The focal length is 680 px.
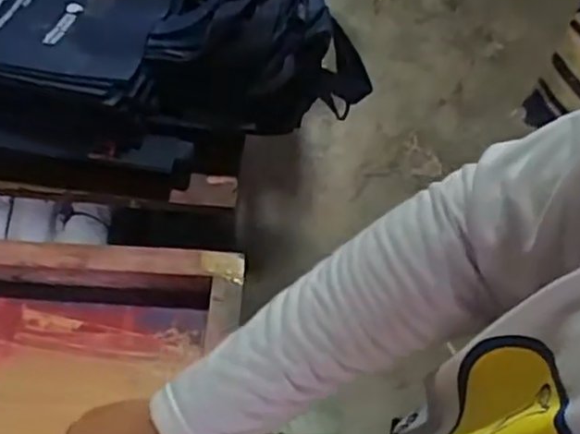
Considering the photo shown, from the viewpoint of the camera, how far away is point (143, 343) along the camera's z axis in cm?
64.2

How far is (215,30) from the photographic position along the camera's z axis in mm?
766

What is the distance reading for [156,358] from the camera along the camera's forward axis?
63.4cm

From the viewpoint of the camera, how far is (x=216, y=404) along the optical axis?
1.475 feet

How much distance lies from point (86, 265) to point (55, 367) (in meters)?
0.100

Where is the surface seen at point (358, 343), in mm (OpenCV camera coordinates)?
(44, 83, 440)

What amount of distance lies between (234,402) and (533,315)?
0.696 ft

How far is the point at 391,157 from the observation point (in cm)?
201.3

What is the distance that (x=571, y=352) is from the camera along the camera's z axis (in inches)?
10.68

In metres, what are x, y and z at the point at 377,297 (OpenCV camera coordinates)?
(0.054, 0.051, 0.425)

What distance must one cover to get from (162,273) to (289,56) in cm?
30.8

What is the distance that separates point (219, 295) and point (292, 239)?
1.254 m

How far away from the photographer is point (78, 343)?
0.636 m

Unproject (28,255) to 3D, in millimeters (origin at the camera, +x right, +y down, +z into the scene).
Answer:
(-254, 38, 648)

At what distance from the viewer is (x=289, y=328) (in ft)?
1.462

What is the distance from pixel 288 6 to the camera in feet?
2.491

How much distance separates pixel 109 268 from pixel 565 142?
0.428 m

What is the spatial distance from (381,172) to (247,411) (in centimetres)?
162.0
